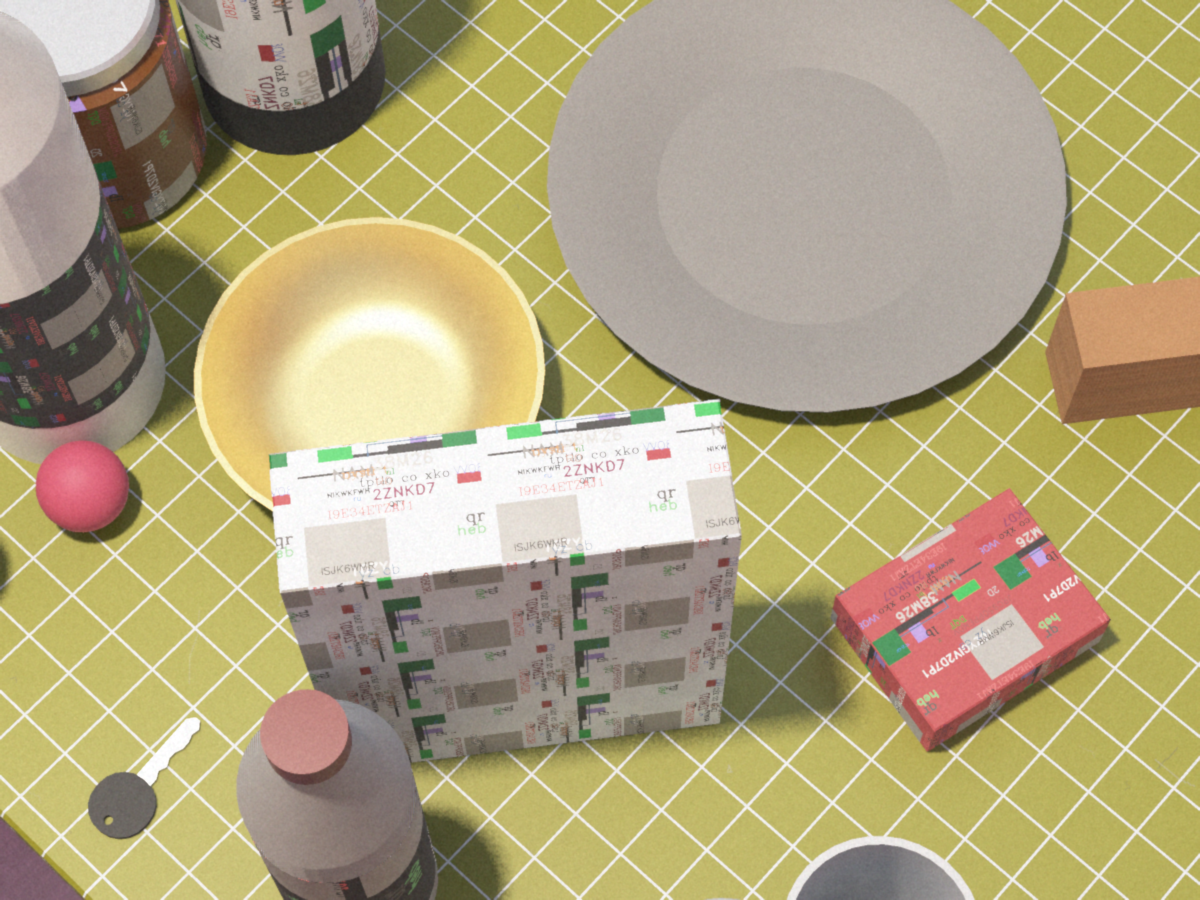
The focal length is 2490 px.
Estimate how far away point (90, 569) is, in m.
1.087
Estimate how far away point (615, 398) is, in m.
1.118
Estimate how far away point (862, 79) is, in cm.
118.0
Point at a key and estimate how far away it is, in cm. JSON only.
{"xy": [134, 790], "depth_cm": 104.3}
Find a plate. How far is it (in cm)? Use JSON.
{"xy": [807, 195], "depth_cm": 115.5}
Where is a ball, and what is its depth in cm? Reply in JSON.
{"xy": [82, 486], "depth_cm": 106.1}
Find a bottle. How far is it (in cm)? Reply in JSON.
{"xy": [335, 803], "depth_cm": 86.7}
